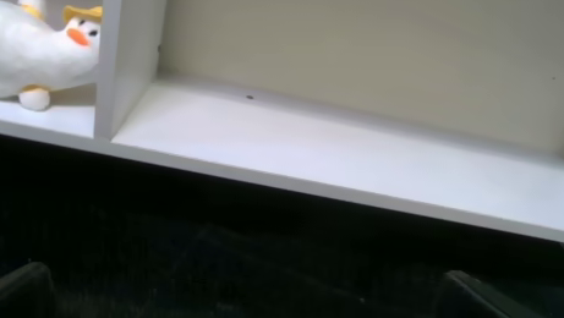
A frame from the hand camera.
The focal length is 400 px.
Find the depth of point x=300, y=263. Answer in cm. 38.0
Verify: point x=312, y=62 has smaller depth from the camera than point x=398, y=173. nope
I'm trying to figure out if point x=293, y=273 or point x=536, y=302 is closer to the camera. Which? point x=293, y=273
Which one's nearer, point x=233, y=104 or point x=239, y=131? point x=239, y=131
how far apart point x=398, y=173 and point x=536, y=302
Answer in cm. 20.0
